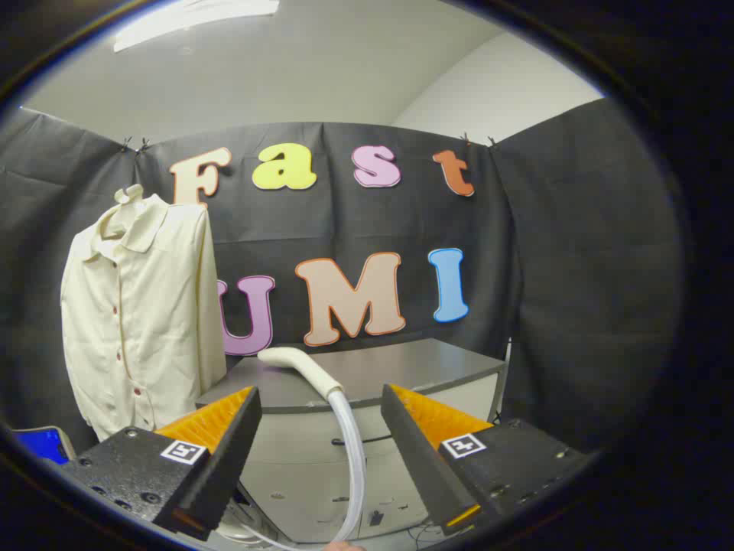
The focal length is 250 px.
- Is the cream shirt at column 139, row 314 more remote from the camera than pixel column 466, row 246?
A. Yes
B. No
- B
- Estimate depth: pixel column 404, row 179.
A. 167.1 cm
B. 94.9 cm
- B
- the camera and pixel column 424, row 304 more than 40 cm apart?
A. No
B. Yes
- B
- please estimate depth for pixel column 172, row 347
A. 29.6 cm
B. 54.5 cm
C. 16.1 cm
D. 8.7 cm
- A
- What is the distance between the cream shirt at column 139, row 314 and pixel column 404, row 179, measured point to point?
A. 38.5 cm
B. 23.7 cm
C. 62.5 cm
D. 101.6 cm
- D
